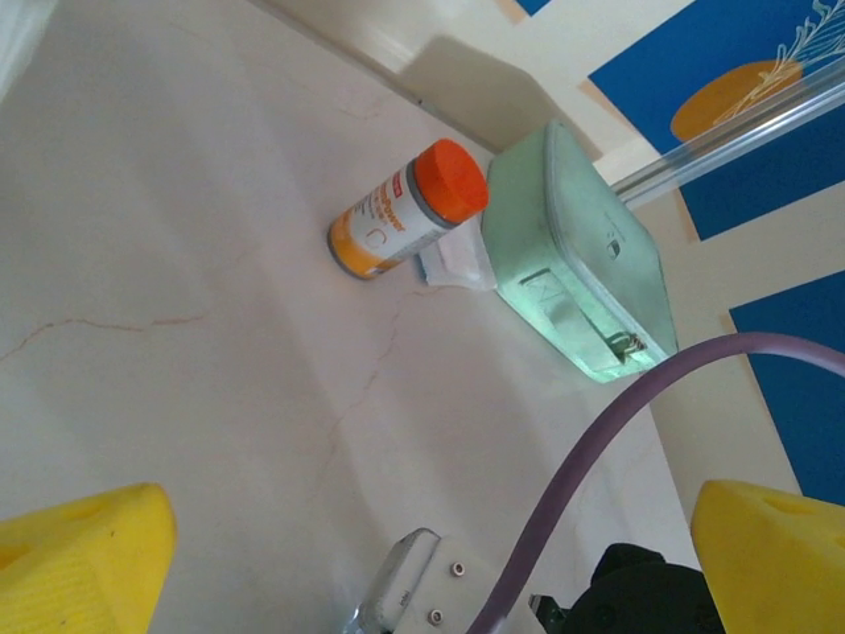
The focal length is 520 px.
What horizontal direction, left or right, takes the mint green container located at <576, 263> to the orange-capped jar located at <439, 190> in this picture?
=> left
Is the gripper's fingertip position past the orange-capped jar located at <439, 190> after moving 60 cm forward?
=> yes
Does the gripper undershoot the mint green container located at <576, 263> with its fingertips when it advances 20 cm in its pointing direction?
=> yes
